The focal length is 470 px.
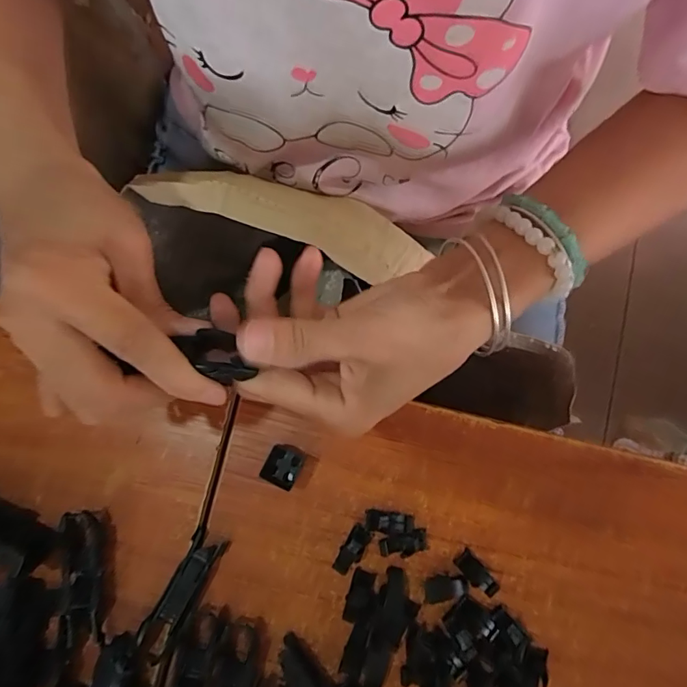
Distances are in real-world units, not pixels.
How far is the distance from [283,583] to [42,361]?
177mm

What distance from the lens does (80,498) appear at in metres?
0.276

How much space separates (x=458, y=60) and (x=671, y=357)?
0.977 metres

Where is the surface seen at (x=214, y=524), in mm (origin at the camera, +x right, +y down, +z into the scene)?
(-74, 104, 273)

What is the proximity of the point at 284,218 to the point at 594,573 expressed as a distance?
272 mm

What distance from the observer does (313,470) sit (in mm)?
276

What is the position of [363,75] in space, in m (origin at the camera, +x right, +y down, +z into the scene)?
(0.009, -0.120, 0.213)

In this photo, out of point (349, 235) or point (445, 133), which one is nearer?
point (445, 133)

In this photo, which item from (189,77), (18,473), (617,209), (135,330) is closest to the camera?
(135,330)

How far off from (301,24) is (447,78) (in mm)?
64

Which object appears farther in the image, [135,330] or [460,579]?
[460,579]

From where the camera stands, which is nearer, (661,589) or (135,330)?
(135,330)

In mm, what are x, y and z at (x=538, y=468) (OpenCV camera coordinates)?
(113, 72, 273)

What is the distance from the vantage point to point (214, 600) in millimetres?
266

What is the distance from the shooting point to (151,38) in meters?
0.400

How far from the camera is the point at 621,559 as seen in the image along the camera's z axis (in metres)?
0.265

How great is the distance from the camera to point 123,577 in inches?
10.59

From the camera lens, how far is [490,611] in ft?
0.852

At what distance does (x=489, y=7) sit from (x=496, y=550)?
258 mm

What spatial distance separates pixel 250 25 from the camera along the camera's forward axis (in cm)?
20.2

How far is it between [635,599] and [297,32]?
0.333m

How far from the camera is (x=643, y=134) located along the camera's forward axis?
234 mm

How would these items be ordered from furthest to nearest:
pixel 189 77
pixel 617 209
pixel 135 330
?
1. pixel 189 77
2. pixel 617 209
3. pixel 135 330
